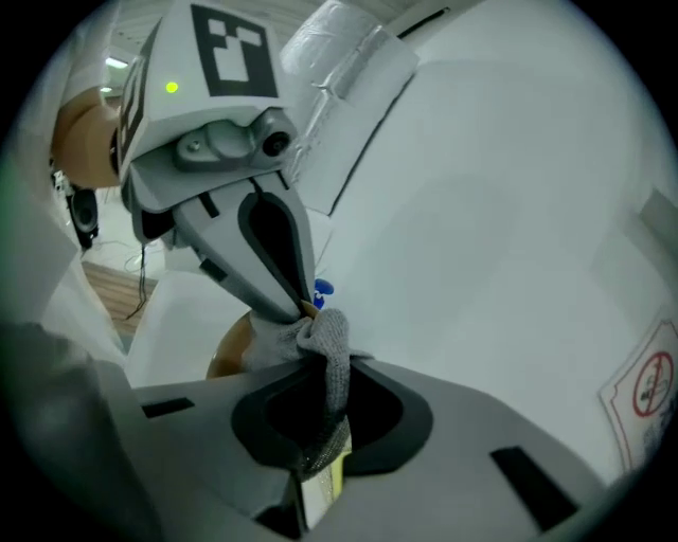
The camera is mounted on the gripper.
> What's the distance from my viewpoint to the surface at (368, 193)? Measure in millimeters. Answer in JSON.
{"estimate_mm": 397}
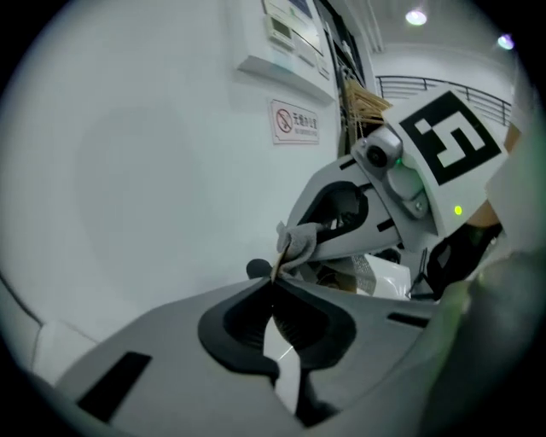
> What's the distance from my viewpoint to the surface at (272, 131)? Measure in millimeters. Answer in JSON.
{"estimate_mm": 287}
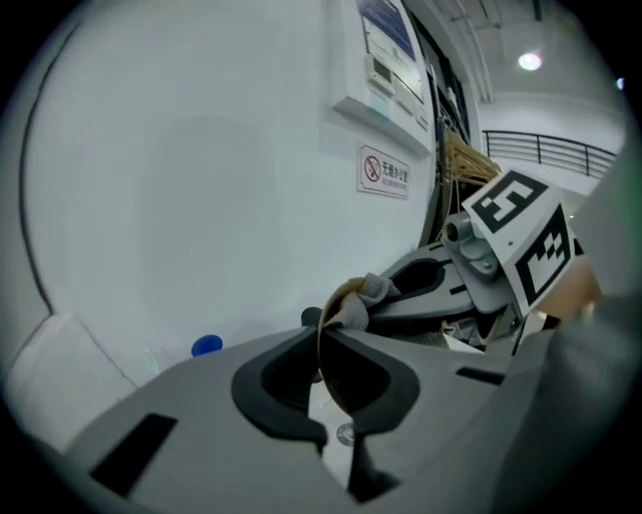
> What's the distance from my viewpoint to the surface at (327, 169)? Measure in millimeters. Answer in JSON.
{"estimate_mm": 279}
